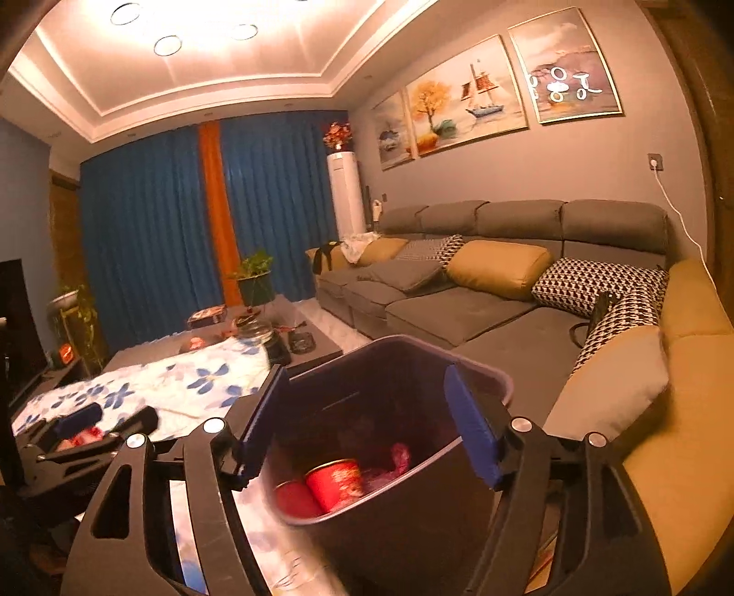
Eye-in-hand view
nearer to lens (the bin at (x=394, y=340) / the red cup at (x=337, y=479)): The red cup
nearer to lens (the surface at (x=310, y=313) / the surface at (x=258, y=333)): The surface at (x=258, y=333)
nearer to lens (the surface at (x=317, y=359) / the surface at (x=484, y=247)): The surface at (x=317, y=359)
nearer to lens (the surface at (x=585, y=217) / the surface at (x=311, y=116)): The surface at (x=585, y=217)
